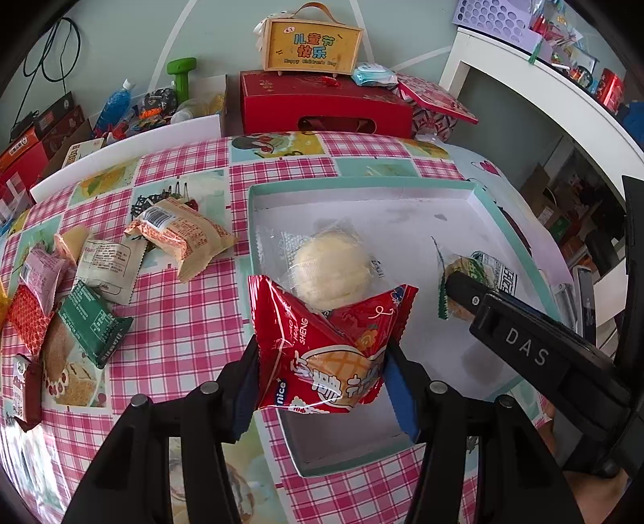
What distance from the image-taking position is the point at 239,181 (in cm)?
24.6

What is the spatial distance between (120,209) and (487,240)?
0.440 metres

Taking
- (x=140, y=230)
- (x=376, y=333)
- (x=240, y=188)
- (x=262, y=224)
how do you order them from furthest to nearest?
1. (x=240, y=188)
2. (x=262, y=224)
3. (x=140, y=230)
4. (x=376, y=333)

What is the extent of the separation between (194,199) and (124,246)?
0.089 metres

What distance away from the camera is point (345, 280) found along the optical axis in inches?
6.34

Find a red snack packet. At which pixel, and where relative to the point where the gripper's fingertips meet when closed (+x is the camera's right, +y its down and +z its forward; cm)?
[322, 355], offset (0.1, -0.4, -3.6)

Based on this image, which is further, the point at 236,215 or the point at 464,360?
the point at 236,215

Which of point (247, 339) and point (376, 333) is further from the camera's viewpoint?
point (247, 339)

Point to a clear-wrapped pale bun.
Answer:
[330,270]

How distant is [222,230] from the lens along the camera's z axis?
0.190 meters

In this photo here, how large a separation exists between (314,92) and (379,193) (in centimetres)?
26.3

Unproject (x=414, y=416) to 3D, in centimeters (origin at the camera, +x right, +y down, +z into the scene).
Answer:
(3.0, 4.5, 6.7)

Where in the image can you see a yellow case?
(310, 40)

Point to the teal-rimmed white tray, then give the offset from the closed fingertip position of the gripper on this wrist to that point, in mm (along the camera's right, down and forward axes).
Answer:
(362, 184), offset (44, -132, 112)

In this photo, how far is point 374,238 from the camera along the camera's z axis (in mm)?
230

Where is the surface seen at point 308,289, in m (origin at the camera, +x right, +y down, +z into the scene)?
(-0.008, 0.007, 0.155)

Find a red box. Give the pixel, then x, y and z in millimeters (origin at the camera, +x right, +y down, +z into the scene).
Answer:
[322, 105], at (3, -296, 353)

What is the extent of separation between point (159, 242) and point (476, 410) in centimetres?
22.9

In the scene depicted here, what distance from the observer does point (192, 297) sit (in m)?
0.181

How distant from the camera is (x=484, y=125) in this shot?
0.705m

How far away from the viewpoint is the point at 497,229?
10.03 inches

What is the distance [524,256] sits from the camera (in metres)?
0.221
